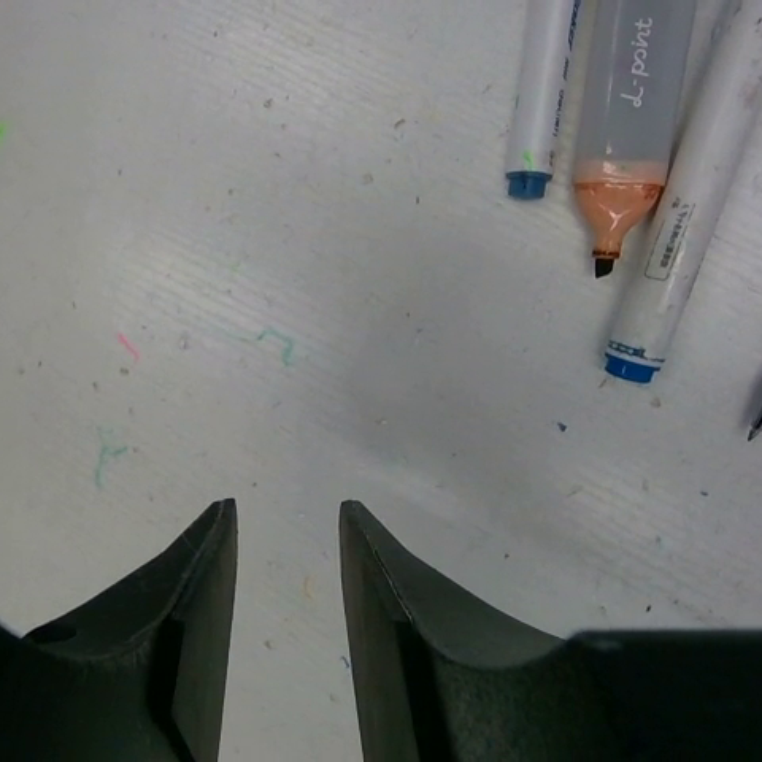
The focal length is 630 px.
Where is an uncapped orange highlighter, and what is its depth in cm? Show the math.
Location: (629, 129)
Edges: (578, 128), (674, 143)
Size in pixels = √((674 − 578)² + (143 − 128)²) = 97 px
True size ≈ 2.4 cm
Depth = focal length × true size ÷ size in pixels = 630 × 2.4 ÷ 97 = 15.6 cm
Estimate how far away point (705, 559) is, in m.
0.191
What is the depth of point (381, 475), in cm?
21.9
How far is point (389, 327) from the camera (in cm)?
20.7
